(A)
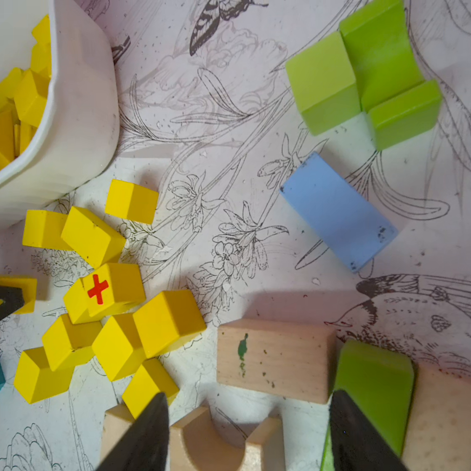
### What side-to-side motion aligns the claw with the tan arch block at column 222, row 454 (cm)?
Left: 1.6cm

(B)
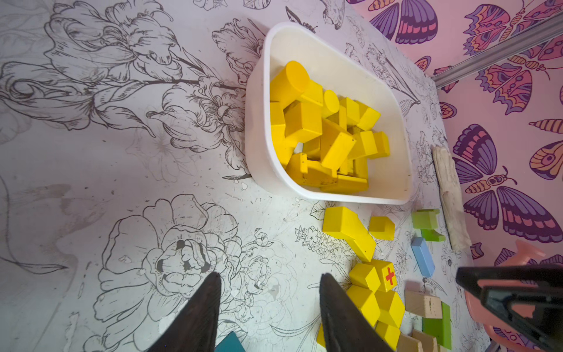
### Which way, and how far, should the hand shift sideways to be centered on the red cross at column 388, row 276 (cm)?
Right: 15.7cm

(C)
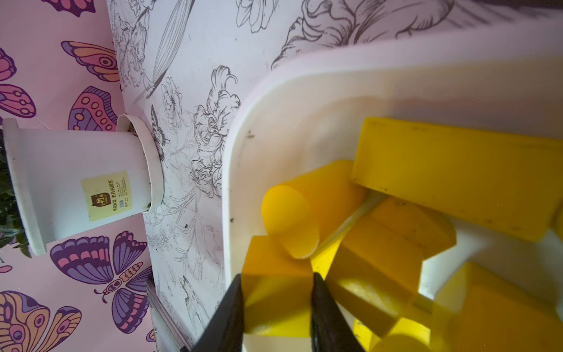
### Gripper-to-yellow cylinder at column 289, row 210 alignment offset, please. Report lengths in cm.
Right: 0.5cm; up: 4.1cm

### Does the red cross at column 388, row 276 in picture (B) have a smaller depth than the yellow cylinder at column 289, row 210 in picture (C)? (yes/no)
No

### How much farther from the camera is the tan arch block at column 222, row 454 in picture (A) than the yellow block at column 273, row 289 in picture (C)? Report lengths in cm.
8.5cm

